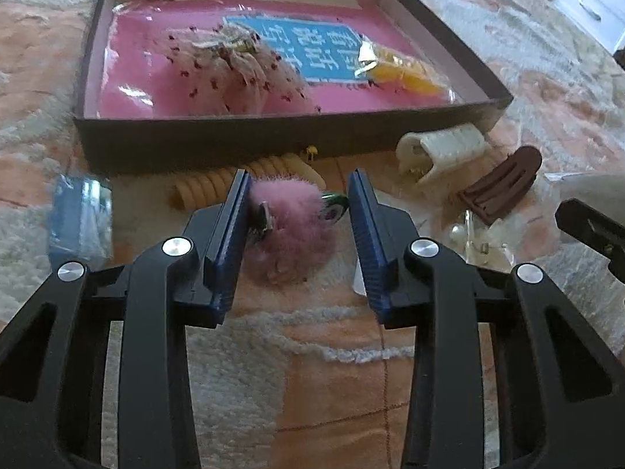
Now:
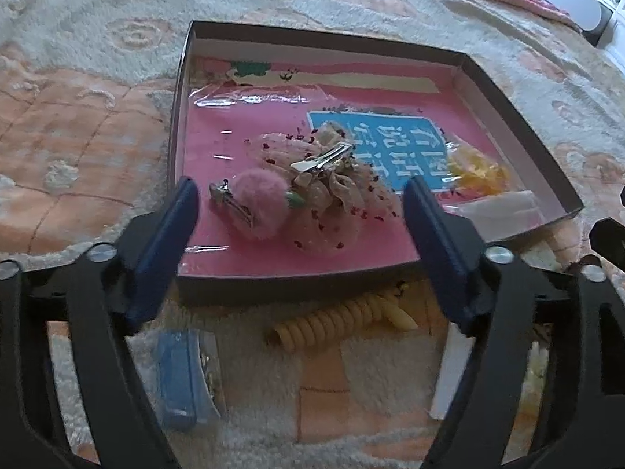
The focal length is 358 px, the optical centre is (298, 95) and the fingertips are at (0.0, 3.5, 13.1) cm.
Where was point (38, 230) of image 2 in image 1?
out of view
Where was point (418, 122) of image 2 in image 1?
[336, 27]
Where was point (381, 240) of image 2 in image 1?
[286, 111]
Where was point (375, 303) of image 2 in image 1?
[278, 161]
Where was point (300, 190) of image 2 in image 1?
[202, 68]
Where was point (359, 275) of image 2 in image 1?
[257, 127]
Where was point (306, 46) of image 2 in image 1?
out of view
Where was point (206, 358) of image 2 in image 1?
[101, 205]
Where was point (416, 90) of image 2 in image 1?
[336, 4]
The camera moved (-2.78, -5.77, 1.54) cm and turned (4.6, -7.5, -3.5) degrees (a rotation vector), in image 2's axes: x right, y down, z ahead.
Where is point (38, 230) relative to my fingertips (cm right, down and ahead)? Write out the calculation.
Same point in image 1: out of view, so can't triangulate
Depth ≈ 15.0 cm
Right of the camera ≈ -14.5 cm
Down from the camera ≈ 7.5 cm
Offset = (right, down, depth) - fingertips = (-14.5, 7.5, 15.0) - (0.0, 3.5, 13.1) = (-14.5, 4.0, 1.9) cm
Is that point where the fingertips would close? no
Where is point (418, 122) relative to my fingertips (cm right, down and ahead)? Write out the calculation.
Same point in image 1: (336, 27)
Lens distortion: small
Corrected for the turn = (336, 27) rotated by (-4.6, 7.5, 3.5) degrees = (387, 59)
Disparity in y = 59 - 122 = -63 px
Pixels from centre = 59 - 95 = -36 px
Depth = (focal length * move down - pixels from centre * move ahead) / disparity = (358 * (-5.77) - (-36) * 1.54) / (-63) = (-2065.66 - (-55.44)) / (-63) = -2010.22 / (-63) = 31.9 cm
Right of the camera ≈ 11.2 cm
Down from the camera ≈ 2.5 cm
Offset = (right, down, depth) - fingertips = (11.2, 2.5, 31.9) - (0.0, 3.5, 13.1) = (11.2, -1.0, 18.8) cm
Is that point where the fingertips would close? no
